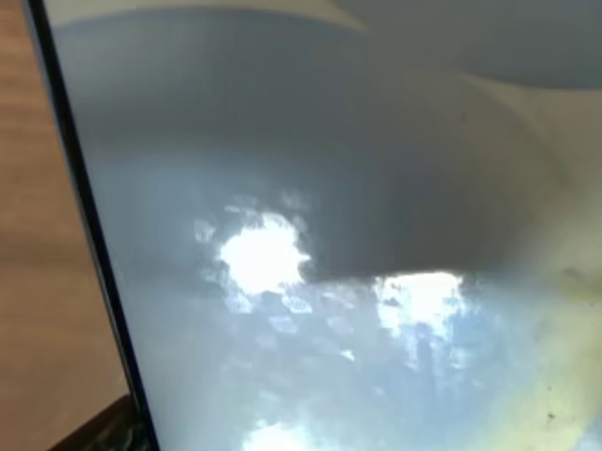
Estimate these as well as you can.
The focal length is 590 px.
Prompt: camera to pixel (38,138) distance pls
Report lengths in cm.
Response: 12.6 cm

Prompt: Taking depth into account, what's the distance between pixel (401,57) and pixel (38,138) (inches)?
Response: 3.4 in

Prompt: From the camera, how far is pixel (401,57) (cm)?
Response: 6.6 cm

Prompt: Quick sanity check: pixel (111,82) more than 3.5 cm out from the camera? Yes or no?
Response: yes

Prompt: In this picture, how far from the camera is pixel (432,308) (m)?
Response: 0.082 m

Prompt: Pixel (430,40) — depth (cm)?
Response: 6.5 cm

